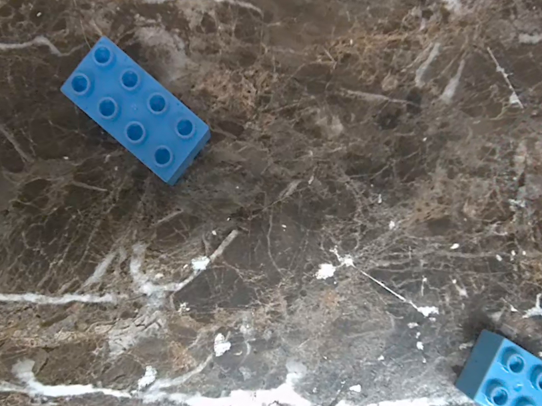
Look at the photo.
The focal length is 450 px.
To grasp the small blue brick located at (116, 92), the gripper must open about 31 mm.
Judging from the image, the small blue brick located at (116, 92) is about 66 mm long.
